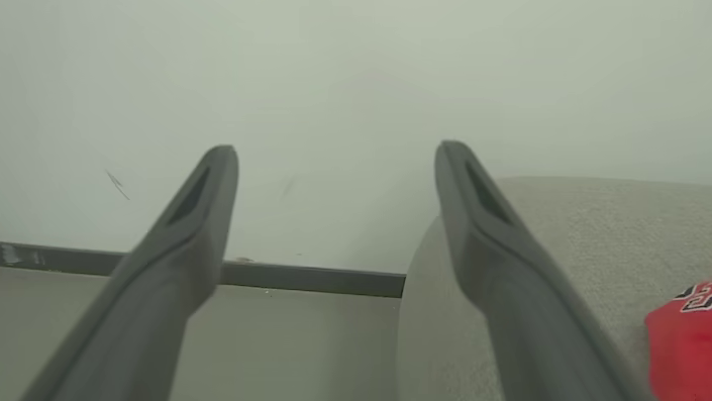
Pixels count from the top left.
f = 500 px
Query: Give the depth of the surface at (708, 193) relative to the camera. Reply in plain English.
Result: The surface at (708, 193) sits 48.5 centimetres from the camera.
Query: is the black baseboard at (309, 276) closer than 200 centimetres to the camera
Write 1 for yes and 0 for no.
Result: 1
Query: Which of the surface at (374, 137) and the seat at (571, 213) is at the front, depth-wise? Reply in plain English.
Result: Looking at the surface at (374, 137) and the seat at (571, 213), the camera sits closer to the seat at (571, 213).
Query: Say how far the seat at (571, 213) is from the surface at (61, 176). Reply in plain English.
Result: Taking depth into account, the seat at (571, 213) and the surface at (61, 176) are 72.0 centimetres apart.
